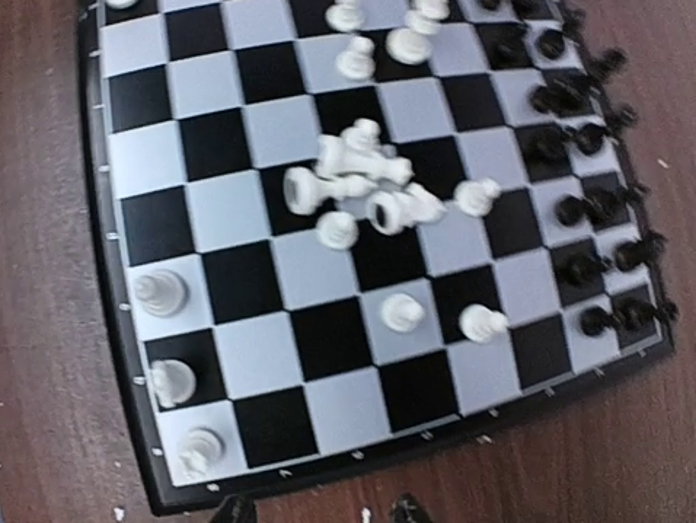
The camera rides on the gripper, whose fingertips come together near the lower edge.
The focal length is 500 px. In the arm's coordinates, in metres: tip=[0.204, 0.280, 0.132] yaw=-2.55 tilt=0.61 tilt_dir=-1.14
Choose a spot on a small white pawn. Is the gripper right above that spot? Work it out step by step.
Small white pawn: at (478, 321)
Where the gripper would land: (291, 430)
Error right in the picture ≈ 0.081 m
Error up in the picture ≈ 0.045 m
Picture right, in the arm's axes = (cos(yaw), sin(yaw)) = (cos(-2.55), sin(-2.55)) = (-0.830, -0.558)
Picture up, in the arm's axes = (-sin(yaw), cos(yaw)) = (0.558, -0.830)
Move = error right × picture right + error up × picture up = 0.081 × (-0.830, -0.558) + 0.045 × (0.558, -0.830) = (-0.042, -0.083) m
New position = tip + move = (0.204, 0.280) + (-0.042, -0.083) = (0.162, 0.197) m
Distance to move = √((-0.042)² + (-0.083)²) = 0.093 m
Lined up (within 0.02 m)? 0.093 ≥ 0.02, so no
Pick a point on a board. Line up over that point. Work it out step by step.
Board: at (213, 88)
Where the gripper would land: (291, 430)
Error right in the picture ≈ -0.036 m
Error up in the picture ≈ 0.153 m
Picture right, in the arm's axes = (cos(yaw), sin(yaw)) = (cos(-2.55), sin(-2.55)) = (-0.830, -0.558)
Picture up, in the arm's axes = (-sin(yaw), cos(yaw)) = (0.558, -0.830)
Move = error right × picture right + error up × picture up = -0.036 × (-0.830, -0.558) + 0.153 × (0.558, -0.830) = (0.115, -0.107) m
New position = tip + move = (0.204, 0.280) + (0.115, -0.107) = (0.319, 0.173) m
Distance to move = √(0.115² + (-0.107)²) = 0.157 m
Lined up already (within 0.02 m)? 0.157 ≥ 0.02, so no
